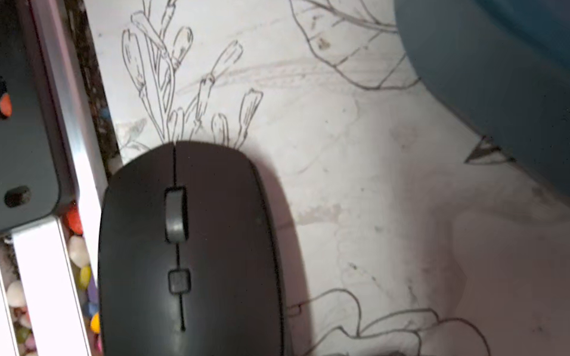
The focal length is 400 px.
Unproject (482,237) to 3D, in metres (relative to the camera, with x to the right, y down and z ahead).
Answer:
(0.058, 0.018, 0.143)

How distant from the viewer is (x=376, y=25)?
0.150 metres

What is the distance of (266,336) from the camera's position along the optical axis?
0.109 meters

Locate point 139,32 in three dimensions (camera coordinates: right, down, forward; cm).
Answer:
(-5.4, -5.0, 14.6)

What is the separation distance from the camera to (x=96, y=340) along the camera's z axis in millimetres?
134

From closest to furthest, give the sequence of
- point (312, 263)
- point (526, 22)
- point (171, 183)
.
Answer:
point (526, 22)
point (171, 183)
point (312, 263)

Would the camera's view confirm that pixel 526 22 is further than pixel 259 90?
No

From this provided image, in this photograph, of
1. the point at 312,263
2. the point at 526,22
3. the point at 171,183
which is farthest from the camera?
the point at 312,263

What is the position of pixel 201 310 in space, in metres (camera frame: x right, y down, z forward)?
(-0.023, 0.034, 0.106)

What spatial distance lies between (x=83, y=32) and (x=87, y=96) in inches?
0.94

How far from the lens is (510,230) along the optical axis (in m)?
0.144

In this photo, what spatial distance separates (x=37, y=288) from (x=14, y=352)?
0.085ft

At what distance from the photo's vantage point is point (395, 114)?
5.76 inches

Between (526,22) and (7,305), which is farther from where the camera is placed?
(7,305)

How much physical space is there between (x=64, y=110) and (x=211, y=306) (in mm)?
90

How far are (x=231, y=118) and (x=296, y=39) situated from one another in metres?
0.032

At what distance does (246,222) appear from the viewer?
118mm

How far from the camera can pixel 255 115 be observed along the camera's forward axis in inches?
5.68

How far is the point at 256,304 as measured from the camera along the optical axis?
11.0 centimetres

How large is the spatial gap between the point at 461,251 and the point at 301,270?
0.048m

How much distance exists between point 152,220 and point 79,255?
0.147 ft

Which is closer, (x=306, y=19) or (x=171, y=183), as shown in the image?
(x=171, y=183)

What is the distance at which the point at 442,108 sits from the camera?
0.147 meters
